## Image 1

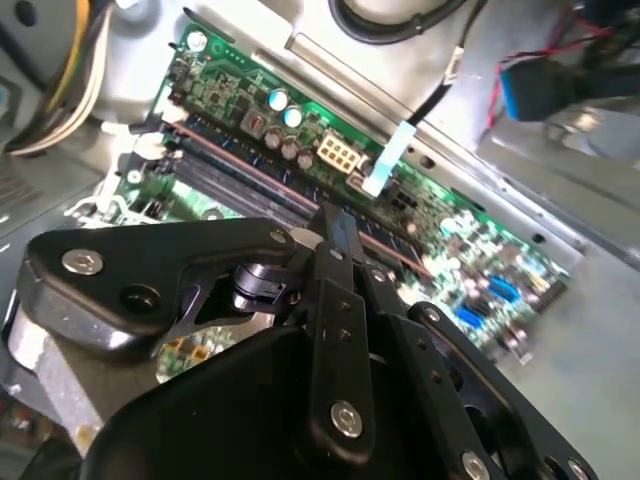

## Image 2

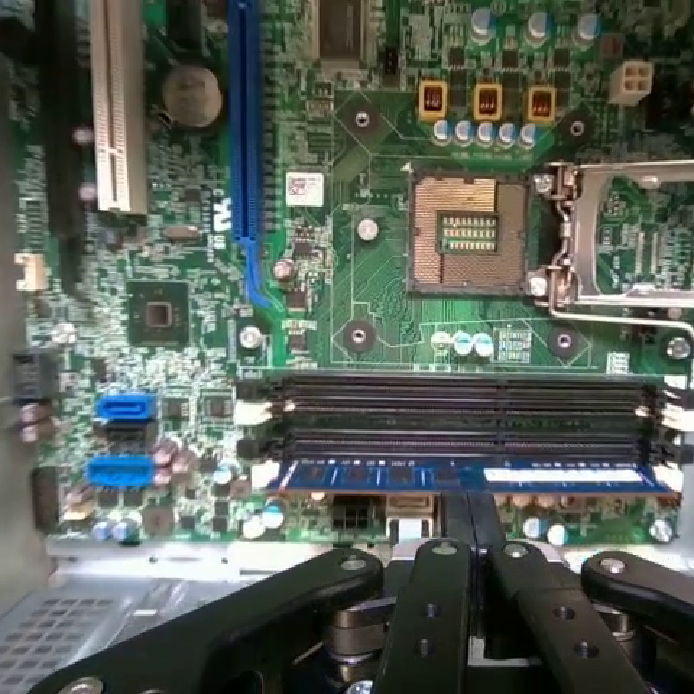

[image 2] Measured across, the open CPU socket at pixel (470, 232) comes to 0.04 m.
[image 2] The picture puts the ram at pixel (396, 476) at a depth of 0.20 m.
